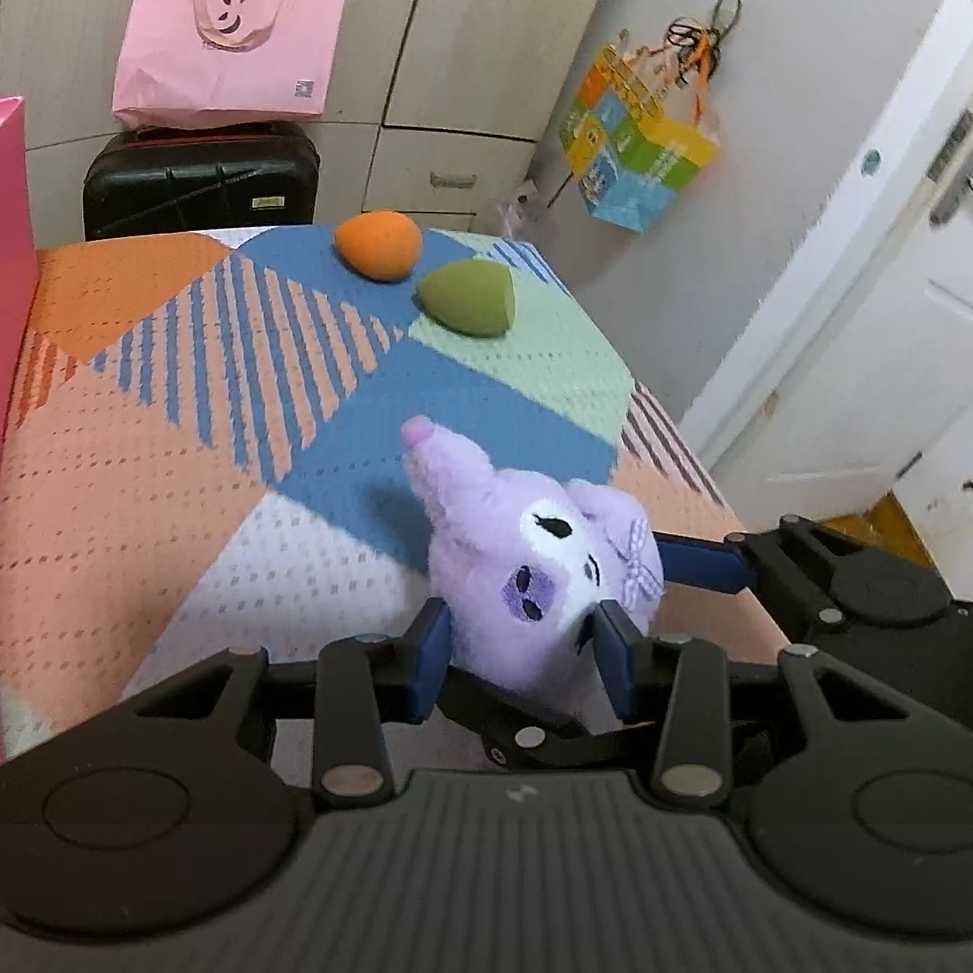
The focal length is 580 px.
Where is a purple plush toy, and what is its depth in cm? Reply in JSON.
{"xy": [526, 554], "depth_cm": 16.0}
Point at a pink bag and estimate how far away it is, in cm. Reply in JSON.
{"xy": [199, 64], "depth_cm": 54.1}
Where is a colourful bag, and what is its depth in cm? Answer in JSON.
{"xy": [634, 155], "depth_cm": 69.1}
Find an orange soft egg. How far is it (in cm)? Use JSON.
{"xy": [379, 242], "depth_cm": 29.4}
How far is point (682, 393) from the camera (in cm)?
84.7
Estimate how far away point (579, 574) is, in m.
0.164
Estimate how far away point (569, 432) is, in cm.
28.4
